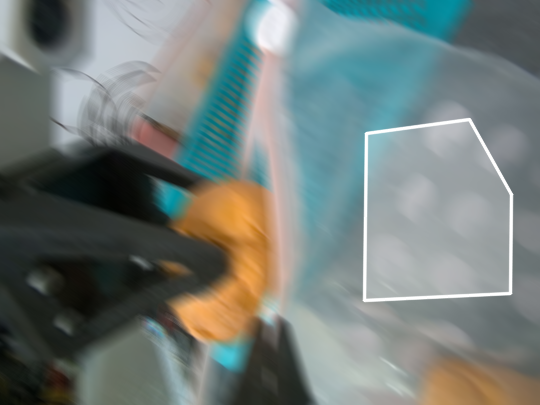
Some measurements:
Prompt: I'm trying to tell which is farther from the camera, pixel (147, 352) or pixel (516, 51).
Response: Pixel (147, 352).

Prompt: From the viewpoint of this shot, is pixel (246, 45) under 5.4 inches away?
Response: No.

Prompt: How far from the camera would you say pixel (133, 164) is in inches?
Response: Approximately 5.2 inches.

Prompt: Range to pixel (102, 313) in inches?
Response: Approximately 3.7 inches.

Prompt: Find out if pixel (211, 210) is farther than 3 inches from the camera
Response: Yes.

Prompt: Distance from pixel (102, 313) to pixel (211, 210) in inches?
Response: Approximately 2.3 inches.

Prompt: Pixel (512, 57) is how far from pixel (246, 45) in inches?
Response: Approximately 11.2 inches.

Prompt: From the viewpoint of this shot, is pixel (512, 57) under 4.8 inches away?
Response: No.

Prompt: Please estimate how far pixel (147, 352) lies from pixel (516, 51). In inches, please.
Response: Approximately 26.1 inches.

